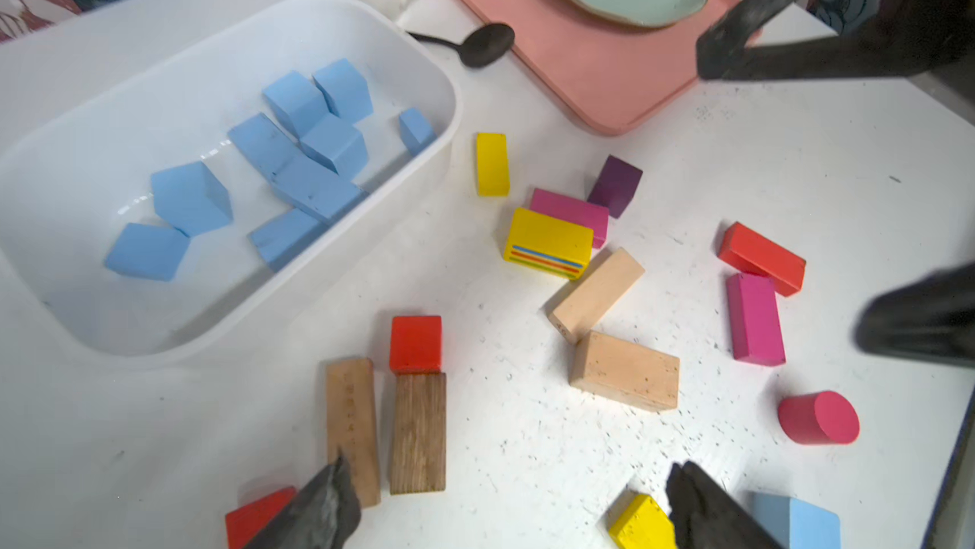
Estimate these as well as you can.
Q1. What planar nudge makes the fingers point straight at the black spoon at column 487, row 44? Measure in millimetres. Number only. Use signs: + is right and up.
A1. -18, 94

Q2. From the tips of the fingers, how far is it to the white tub at column 81, row 176? Measure in millimetres. Number only.
A2. 308

Q3. How far is it, along the gripper's heading, from the fingertips to the black spoon at column 487, row 44? Measure in millimetres. Number only.
A3. 328

